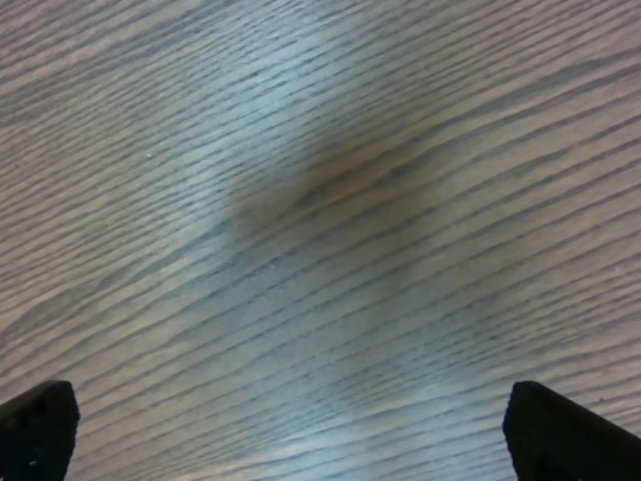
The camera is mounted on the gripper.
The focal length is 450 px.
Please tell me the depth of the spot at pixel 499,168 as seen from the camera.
20.4 cm
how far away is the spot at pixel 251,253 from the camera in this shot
21.4 cm
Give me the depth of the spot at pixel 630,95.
19.7 cm
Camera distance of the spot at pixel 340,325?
22.3 cm
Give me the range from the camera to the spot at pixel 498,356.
22.7 cm
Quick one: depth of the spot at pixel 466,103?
19.7 cm
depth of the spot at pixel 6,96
19.5 cm
